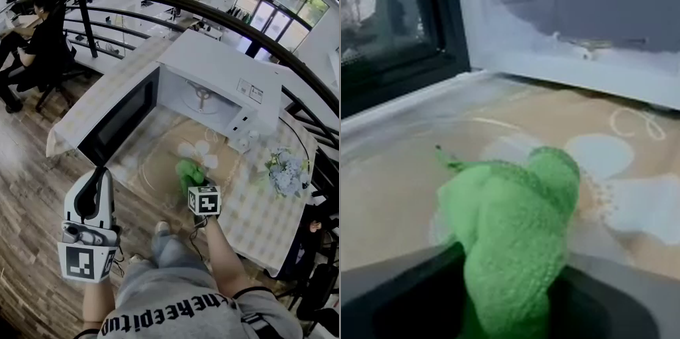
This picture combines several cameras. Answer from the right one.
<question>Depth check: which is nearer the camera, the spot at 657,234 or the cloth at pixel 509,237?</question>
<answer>the cloth at pixel 509,237</answer>
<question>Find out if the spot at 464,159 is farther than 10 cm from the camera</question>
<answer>yes</answer>
